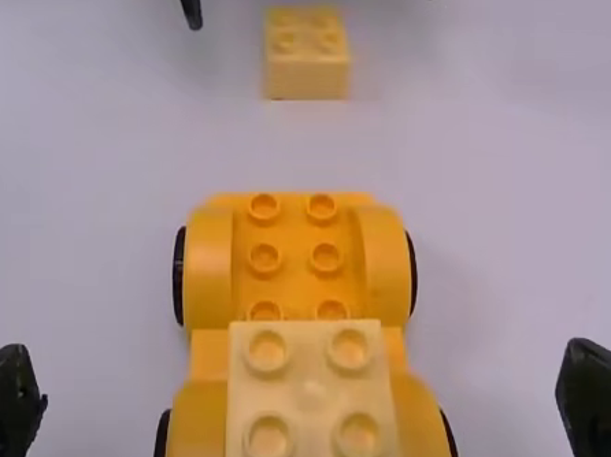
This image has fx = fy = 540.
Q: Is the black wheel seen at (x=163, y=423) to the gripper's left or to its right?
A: I'm going with left.
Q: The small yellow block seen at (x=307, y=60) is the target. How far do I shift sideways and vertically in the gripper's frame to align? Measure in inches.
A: Shift 0.1 inches to the right and 0.9 inches up.
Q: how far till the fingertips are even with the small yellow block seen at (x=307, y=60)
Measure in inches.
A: Estimated 5.0 inches.
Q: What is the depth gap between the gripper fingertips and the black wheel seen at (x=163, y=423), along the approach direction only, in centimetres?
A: Something like 0.6 centimetres.
